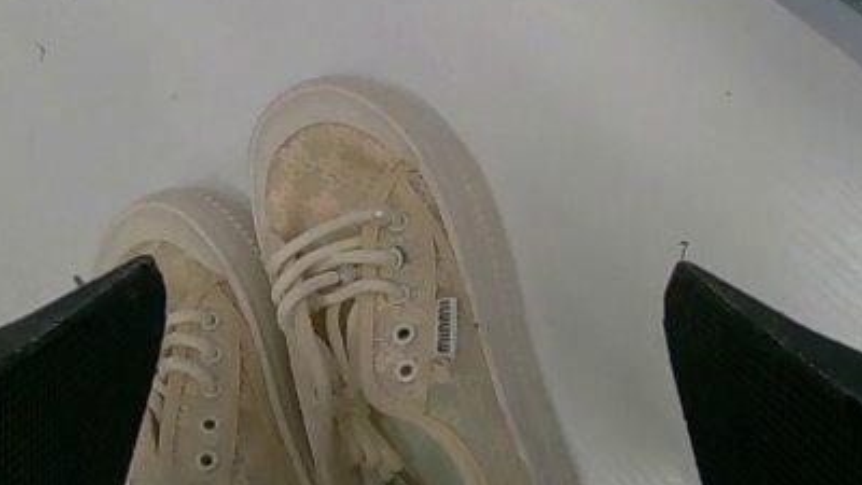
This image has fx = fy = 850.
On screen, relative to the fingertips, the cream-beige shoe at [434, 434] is lower.
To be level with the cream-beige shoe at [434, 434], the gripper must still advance 3.4 cm.
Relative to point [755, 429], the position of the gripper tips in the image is higher.
